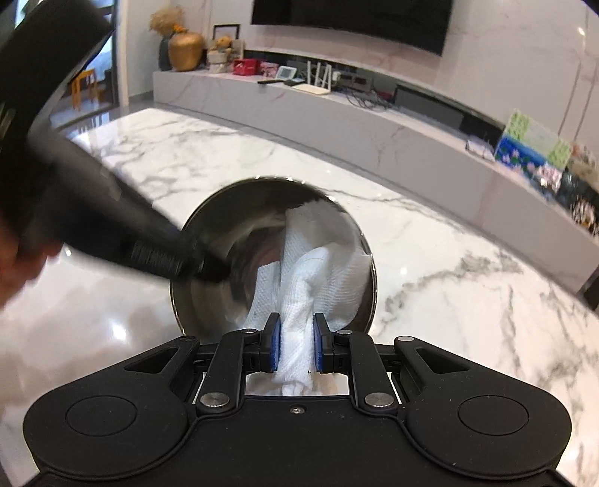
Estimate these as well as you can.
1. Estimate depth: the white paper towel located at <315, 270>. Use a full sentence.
In this image, the depth of the white paper towel located at <315, 270> is roughly 126 millimeters.
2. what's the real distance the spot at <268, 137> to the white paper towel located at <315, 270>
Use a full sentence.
A string stretched from the spot at <268, 137> to the white paper towel located at <315, 270> would measure 1572 millimeters.
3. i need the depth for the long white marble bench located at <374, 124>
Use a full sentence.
Seen from the camera, the long white marble bench located at <374, 124> lies at a depth of 1191 millimeters.
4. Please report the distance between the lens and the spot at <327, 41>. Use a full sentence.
The distance between the lens and the spot at <327, 41> is 1264 millimeters.
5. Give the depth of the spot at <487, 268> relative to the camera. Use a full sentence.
From where the picture was taken, the spot at <487, 268> is about 309 millimeters away.
